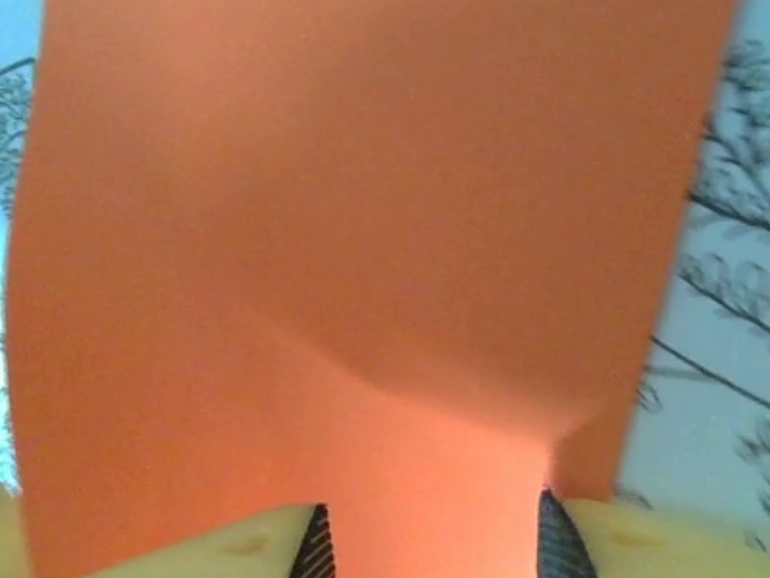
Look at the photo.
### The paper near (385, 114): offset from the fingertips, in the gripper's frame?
left by 6 mm, up by 48 mm, forward by 19 mm

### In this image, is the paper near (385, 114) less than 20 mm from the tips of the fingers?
no

